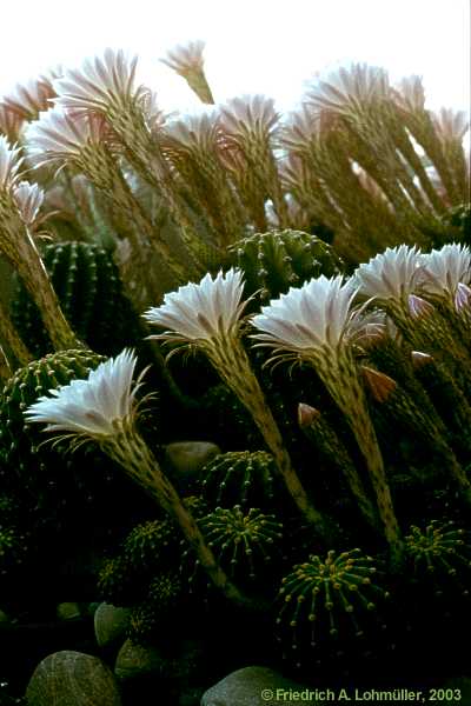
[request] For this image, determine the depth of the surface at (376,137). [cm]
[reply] Close to 110.7 cm.
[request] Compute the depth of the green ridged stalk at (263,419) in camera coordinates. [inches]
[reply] I'd estimate 32.6 in.
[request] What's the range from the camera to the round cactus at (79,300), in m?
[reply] I'd say 1.084 m.
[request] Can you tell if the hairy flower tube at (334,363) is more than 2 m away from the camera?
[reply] no
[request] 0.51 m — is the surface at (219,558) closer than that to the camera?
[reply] no
